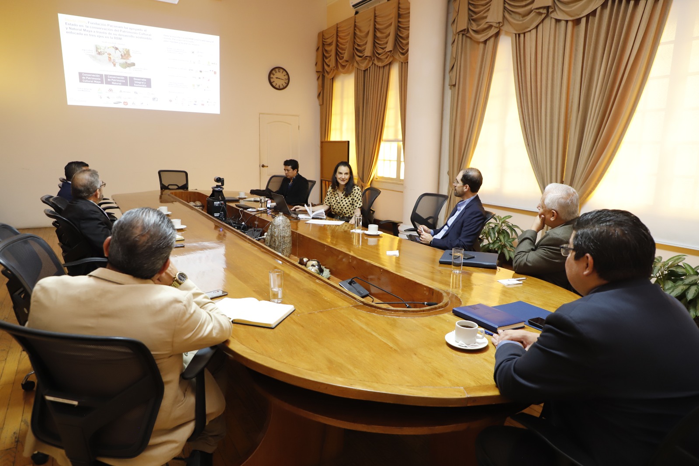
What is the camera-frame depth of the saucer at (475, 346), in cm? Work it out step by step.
Opposite edges: (444, 338), (487, 343)
Actual span parallel to the image plane: about 14.7 cm
Span in the image = sqrt((487 - 444)^2 + (343 - 338)^2) = 43 px
Focal length: about 430 px
Distance = focal length * actual span / span in the image = 430 * 14.7 / 43 = 147.0 cm
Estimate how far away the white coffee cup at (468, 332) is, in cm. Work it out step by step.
Opposite edges: (466, 320), (466, 345)
Actual span parallel to the image plane: about 8.3 cm
Span in the image = 345 - 320 = 25 px
Distance = focal length * actual span / span in the image = 430 * 8.3 / 25 = 142.8 cm
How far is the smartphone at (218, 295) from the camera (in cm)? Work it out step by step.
Opposite edges: (208, 296), (226, 291)
Actual span parallel to the image plane: about 8.4 cm
Span in the image = sqrt((226 - 208)^2 + (296 - 291)^2) = 19 px
Distance = focal length * actual span / span in the image = 430 * 8.4 / 19 = 190.1 cm
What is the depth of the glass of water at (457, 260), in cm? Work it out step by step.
Opposite edges: (458, 247), (456, 273)
Actual span parallel to the image plane: about 13.7 cm
Span in the image = sqrt((458 - 456)^2 + (273 - 247)^2) = 26 px
Distance = focal length * actual span / span in the image = 430 * 13.7 / 26 = 226.6 cm
